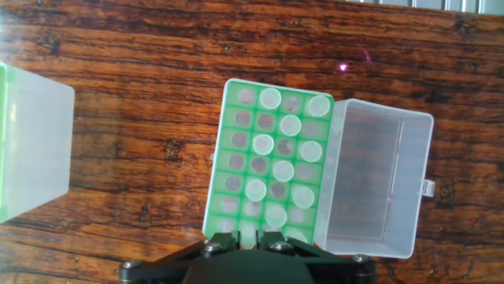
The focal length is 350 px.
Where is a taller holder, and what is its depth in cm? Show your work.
Pixel: (39, 142)
Endpoints: (37, 75), (37, 206)
Span in the image = 206 − 75 = 131 px
Real span ≈ 12.0 cm
Depth = focal length × real span / span in the image = 350 × 12.0 / 131 = 32.1 cm
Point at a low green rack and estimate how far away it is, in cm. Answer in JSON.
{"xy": [220, 158], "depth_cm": 27.3}
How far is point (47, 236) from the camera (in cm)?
39.8
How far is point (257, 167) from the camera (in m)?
0.27
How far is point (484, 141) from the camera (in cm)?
41.5
